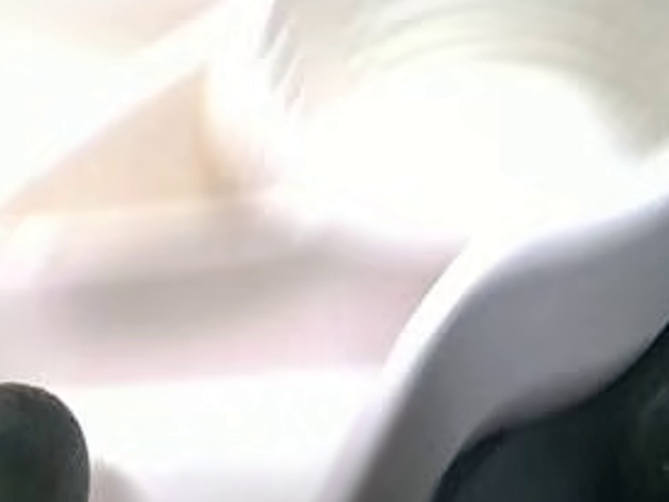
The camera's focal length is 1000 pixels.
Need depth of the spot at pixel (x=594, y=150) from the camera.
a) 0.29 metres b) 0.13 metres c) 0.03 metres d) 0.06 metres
b) 0.13 metres

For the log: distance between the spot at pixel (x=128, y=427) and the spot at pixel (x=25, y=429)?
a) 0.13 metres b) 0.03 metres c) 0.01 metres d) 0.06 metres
b) 0.03 metres

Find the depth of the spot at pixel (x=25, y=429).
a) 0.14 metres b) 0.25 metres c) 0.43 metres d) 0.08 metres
d) 0.08 metres

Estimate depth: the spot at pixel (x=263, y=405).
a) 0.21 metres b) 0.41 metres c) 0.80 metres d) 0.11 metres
d) 0.11 metres

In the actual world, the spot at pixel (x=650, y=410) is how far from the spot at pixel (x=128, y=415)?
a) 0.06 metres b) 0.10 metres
a) 0.06 metres

